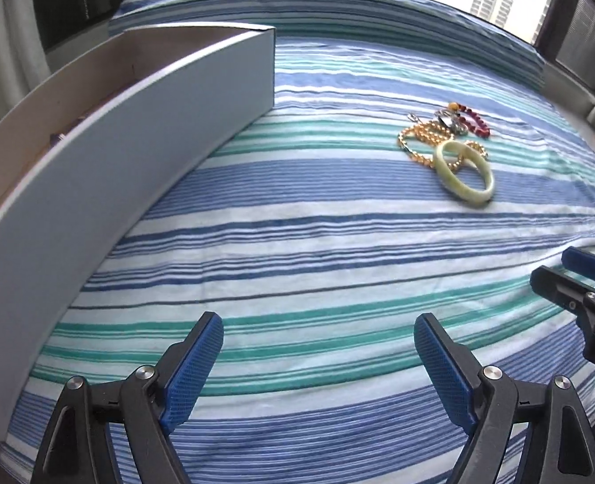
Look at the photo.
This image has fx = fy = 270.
(1) how far is the spot at pixel (321, 322) from the spot at pixel (467, 191) in real life
Solution: 19.5 centimetres.
(2) Camera-to-spot at pixel (467, 191) range?
Solution: 23.5 centimetres.
(3) How far is the spot at pixel (475, 291) from me, looking through this camera?
Solution: 19.2 centimetres.
(4) If I'm looking through this camera, how far away is the spot at pixel (122, 129)?
Solution: 15.6 centimetres.
(5) Would the spot at pixel (220, 27) be more than 10 centimetres from the camera in this shot?
Solution: Yes.
